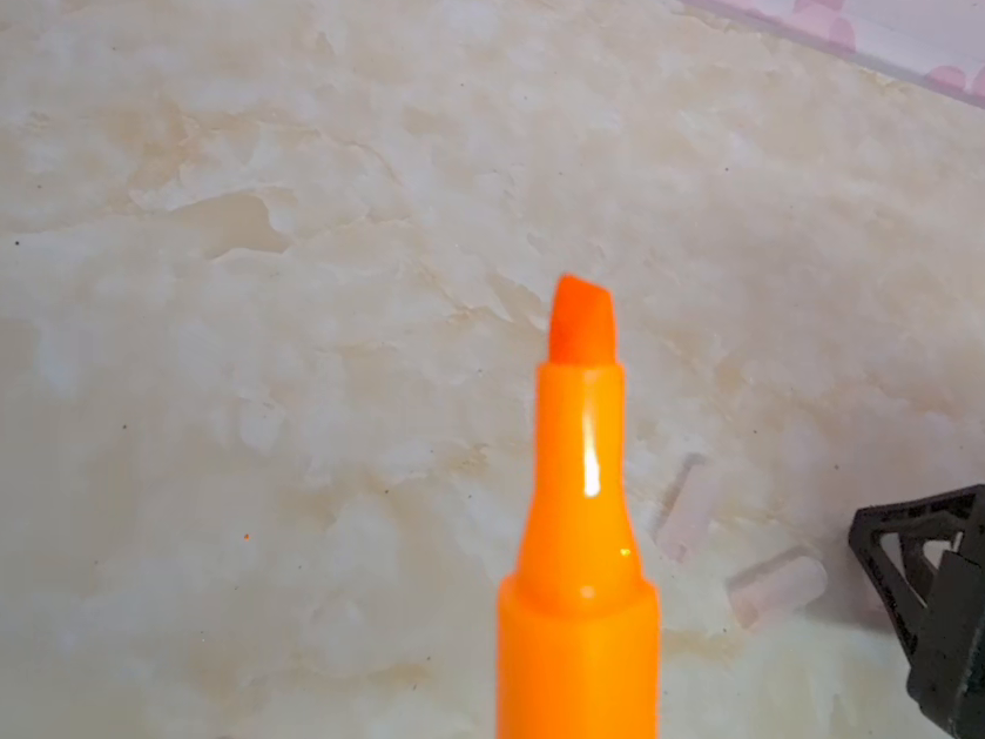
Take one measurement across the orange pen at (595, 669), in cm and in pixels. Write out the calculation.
True size ≈ 1.4 cm
Endpoints: (497, 668), (657, 671)
Size in pixels = √((657 - 497)² + (671 - 668)²) = 160 px
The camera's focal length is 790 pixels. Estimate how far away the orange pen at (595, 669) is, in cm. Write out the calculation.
Depth = focal length × true size / size in pixels = 790 × 1.4 / 160 = 6.9 cm
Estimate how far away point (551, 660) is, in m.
0.067
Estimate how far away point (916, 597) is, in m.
0.285
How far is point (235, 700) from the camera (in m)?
0.232
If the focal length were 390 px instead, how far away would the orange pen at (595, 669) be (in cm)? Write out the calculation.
Depth = focal length × true size / size in pixels = 390 × 1.4 / 160 = 3.4 cm
